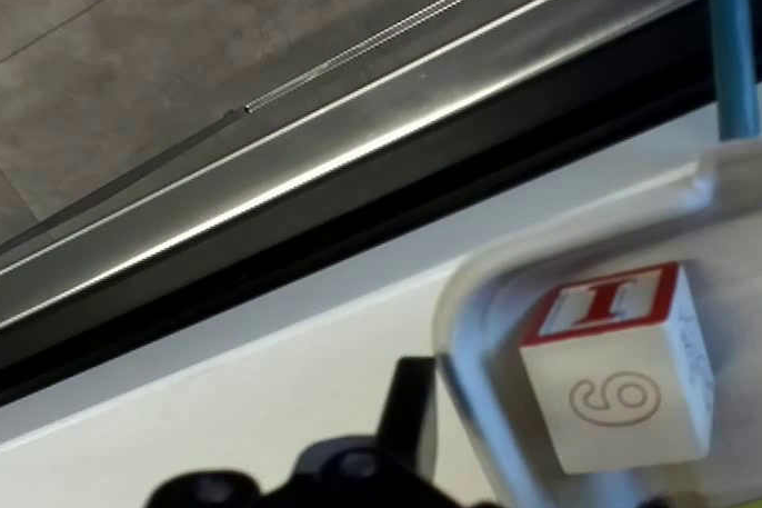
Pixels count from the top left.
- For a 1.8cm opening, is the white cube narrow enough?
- No
